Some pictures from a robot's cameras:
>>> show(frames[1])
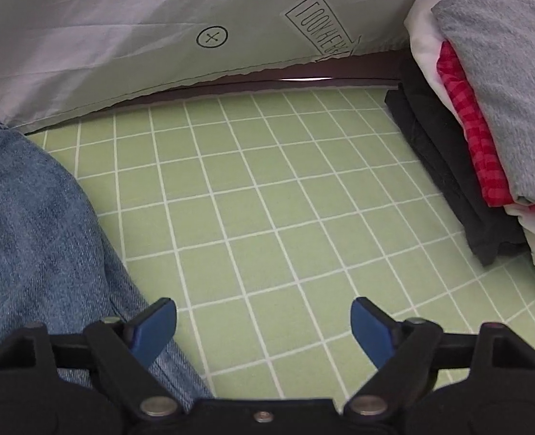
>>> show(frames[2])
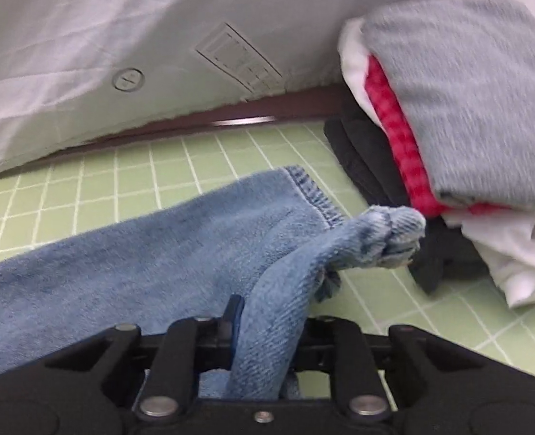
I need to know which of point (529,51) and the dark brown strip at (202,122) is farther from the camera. The dark brown strip at (202,122).
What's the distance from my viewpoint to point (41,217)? About 27.8 centimeters.
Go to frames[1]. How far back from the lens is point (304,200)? About 30.0 centimeters.
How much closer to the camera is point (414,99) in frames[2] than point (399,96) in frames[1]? 15.3 centimeters.
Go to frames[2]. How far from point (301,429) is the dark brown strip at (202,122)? About 39.2 centimeters.
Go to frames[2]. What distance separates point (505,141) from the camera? About 17.1 centimeters.
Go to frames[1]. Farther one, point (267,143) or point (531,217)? Point (267,143).
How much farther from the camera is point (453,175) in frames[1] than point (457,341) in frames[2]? 9.2 centimeters.
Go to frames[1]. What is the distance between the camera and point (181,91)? About 38.3 centimeters.
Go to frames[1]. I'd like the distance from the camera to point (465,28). About 28.0 centimeters.
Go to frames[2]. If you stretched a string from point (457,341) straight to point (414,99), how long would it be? About 17.3 centimeters.
